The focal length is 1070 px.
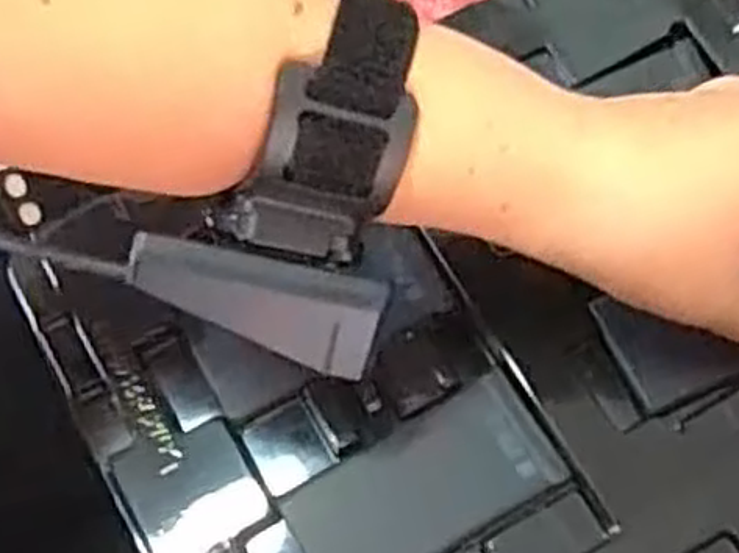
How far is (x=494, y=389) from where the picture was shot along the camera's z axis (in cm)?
35.4

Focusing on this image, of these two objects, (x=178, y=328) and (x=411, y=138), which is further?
(x=178, y=328)

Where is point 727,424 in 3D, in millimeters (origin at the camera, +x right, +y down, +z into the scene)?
(118, 48, 346)

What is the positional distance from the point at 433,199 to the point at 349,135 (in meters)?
0.031

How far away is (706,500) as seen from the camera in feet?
1.095

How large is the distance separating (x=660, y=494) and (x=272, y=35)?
0.616 feet

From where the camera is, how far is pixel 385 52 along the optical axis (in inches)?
10.59

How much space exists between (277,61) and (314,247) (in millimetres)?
54

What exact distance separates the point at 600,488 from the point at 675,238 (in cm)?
9.2

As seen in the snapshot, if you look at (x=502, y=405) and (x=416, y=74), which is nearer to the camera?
(x=416, y=74)

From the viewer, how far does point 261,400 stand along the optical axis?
14.09 inches

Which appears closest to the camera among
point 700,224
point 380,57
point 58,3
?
point 58,3

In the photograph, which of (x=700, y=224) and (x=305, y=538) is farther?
(x=305, y=538)

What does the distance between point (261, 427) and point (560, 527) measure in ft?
0.342

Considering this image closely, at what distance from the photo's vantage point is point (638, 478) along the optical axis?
341 millimetres

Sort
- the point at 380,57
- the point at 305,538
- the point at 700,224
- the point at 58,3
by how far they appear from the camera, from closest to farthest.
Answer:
1. the point at 58,3
2. the point at 380,57
3. the point at 700,224
4. the point at 305,538

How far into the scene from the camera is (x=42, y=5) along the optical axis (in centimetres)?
24.1

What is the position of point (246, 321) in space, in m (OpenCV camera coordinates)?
(-0.034, 0.012, 0.296)

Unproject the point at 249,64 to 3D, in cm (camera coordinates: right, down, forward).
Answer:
(-2.8, -5.0, 26.2)

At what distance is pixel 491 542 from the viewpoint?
335mm

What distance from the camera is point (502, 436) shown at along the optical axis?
34.8 centimetres

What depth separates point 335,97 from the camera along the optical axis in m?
0.265

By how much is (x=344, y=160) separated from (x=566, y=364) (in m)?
0.126
